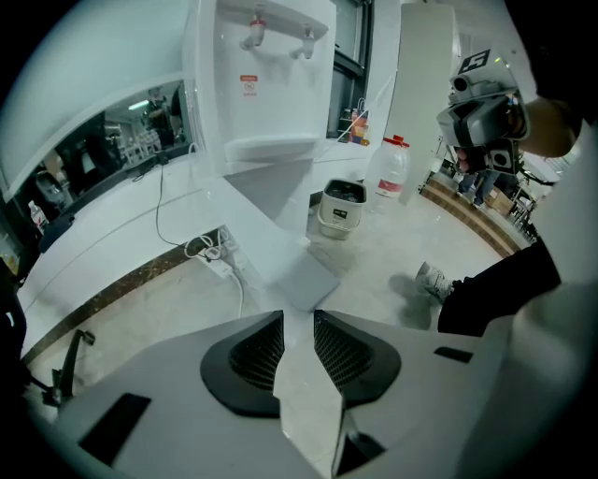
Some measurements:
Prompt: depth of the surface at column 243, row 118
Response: Around 21.1 cm

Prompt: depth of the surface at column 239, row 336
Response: Around 6.4 cm

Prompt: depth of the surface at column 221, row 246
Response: Around 57.8 cm

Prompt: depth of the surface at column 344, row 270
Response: Around 58.4 cm

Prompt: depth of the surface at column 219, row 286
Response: Around 48.8 cm

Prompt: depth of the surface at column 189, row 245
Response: Around 51.7 cm

